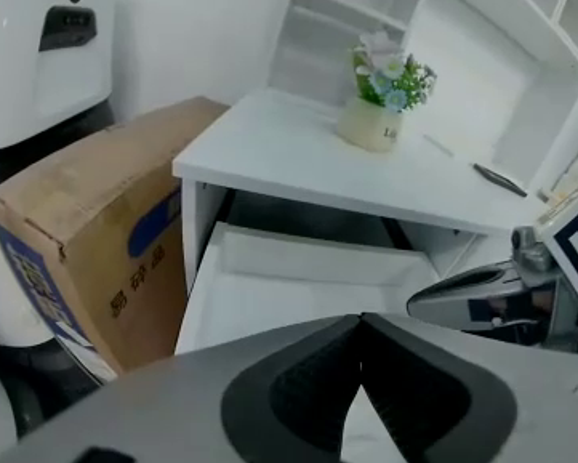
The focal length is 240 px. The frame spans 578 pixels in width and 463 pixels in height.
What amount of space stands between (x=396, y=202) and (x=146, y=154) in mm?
376

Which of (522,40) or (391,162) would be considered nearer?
(391,162)

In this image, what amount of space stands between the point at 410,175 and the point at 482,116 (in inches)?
28.92

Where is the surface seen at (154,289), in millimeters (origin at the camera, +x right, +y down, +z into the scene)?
(-251, 110, 453)

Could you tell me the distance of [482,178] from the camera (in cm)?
49.5

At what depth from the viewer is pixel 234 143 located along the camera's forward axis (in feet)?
0.891

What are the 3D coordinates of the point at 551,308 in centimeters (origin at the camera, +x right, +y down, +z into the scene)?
(17.3, 6.5, 10.4)

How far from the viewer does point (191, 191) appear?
25.5 centimetres

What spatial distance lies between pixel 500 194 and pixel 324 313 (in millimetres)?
481

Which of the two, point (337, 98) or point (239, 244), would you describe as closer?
point (239, 244)

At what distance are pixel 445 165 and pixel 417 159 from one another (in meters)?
0.109

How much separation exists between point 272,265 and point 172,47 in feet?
2.375

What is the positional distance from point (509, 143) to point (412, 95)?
808 millimetres

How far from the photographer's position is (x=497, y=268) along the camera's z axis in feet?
0.560

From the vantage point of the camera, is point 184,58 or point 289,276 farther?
point 184,58

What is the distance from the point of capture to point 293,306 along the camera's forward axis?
359mm

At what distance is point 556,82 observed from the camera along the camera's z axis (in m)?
0.423

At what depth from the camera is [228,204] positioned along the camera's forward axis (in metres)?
0.478

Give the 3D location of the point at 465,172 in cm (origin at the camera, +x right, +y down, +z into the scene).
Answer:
(43.2, -13.9, 47.9)

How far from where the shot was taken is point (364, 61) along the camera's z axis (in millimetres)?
293

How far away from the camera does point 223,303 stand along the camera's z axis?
1.115 ft
